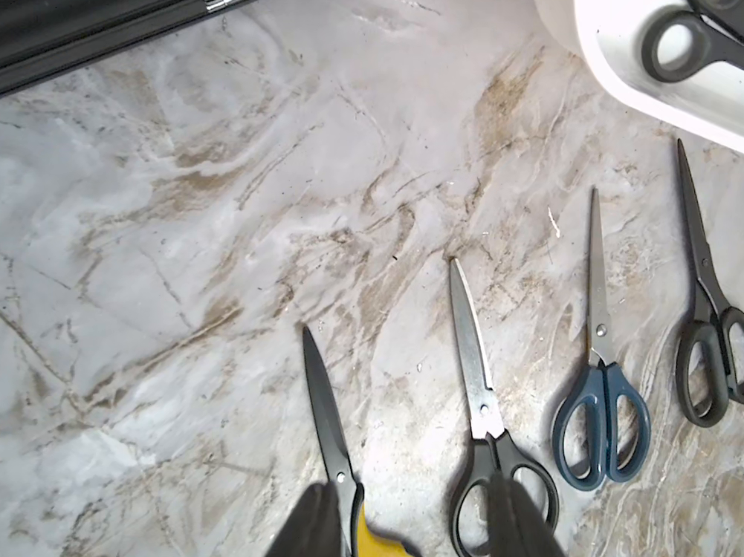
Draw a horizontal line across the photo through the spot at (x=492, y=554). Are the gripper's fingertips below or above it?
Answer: Above.
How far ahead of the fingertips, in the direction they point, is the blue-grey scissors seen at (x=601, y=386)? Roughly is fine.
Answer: 0.16 m.
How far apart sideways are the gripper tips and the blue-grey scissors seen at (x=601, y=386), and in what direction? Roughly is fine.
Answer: Right: 0.11 m.
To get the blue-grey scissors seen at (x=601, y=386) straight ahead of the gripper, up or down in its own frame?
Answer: Down.
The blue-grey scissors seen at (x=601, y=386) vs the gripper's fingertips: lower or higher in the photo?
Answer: Higher.
